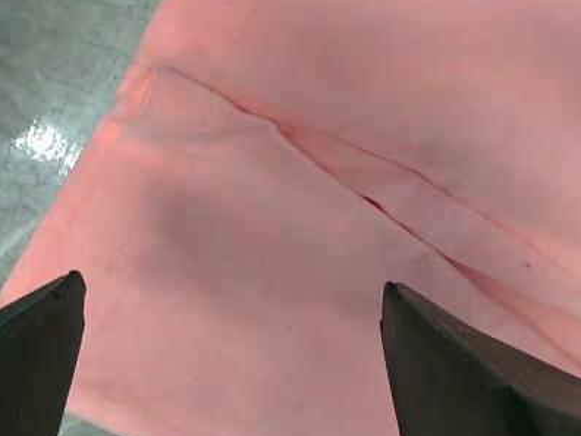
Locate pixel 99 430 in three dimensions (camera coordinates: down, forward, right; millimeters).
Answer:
(84, 220, -75)

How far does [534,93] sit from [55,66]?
15.0 cm

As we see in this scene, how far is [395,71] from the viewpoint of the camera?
0.180m

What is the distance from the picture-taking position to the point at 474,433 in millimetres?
87

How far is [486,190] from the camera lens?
19.4 cm

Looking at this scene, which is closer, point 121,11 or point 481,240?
point 121,11

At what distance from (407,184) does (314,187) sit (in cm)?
3.0

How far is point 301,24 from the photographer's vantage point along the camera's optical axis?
0.570 ft

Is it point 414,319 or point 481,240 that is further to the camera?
point 481,240

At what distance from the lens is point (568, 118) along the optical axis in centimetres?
18.8

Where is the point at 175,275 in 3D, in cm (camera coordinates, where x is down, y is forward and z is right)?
(2.0, 19.9, -4.0)

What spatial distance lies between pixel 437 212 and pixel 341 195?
0.033 meters

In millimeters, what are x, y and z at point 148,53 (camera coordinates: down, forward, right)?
(-50, 174, -43)

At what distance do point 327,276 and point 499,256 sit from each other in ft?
0.195

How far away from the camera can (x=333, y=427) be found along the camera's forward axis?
0.733 ft

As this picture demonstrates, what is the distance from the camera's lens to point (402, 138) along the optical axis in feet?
0.614

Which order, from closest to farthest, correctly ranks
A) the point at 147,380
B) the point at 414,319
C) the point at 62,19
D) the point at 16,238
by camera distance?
the point at 414,319
the point at 62,19
the point at 16,238
the point at 147,380

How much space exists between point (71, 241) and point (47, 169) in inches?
1.02

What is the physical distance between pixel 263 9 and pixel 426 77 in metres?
0.054

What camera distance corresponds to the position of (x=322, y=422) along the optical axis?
0.729 feet

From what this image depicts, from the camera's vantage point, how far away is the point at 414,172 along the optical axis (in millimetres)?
191

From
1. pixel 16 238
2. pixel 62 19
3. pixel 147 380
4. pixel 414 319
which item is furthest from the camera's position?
pixel 147 380
